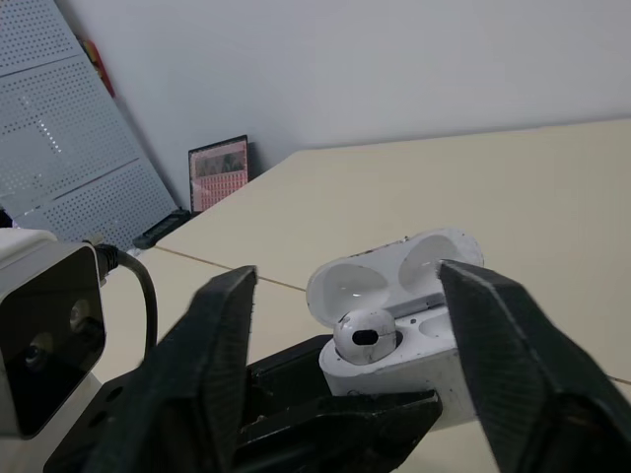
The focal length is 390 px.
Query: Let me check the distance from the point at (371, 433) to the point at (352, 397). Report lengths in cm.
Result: approx 0.9 cm
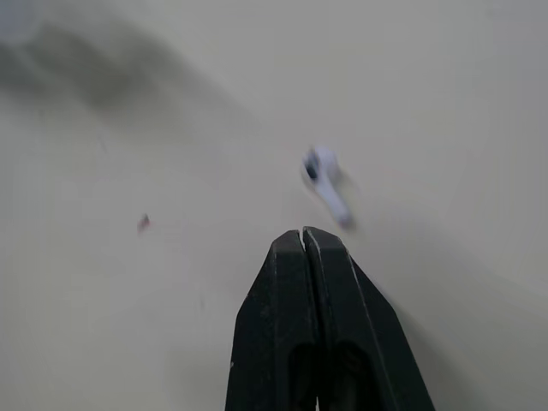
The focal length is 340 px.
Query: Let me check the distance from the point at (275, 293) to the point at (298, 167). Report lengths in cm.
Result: approx 8.4 cm
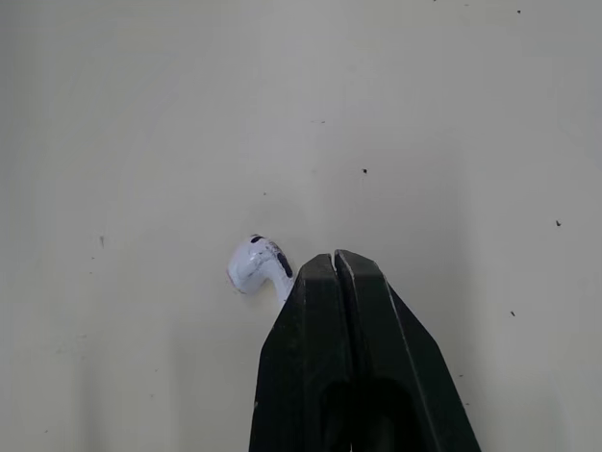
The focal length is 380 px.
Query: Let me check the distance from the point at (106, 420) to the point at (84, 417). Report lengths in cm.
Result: approx 0.7 cm
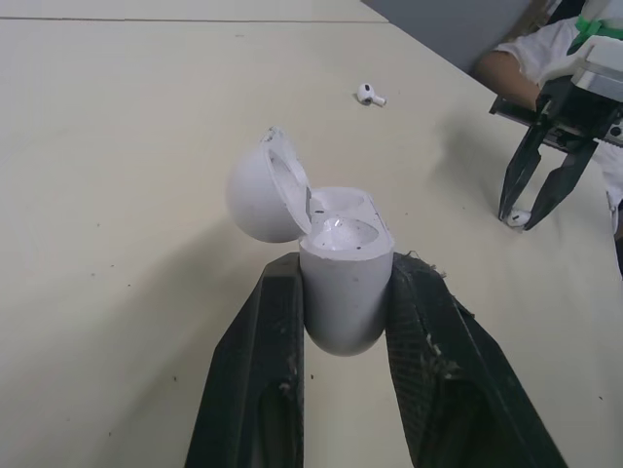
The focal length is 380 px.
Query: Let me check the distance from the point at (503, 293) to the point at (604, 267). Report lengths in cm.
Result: approx 14.7 cm
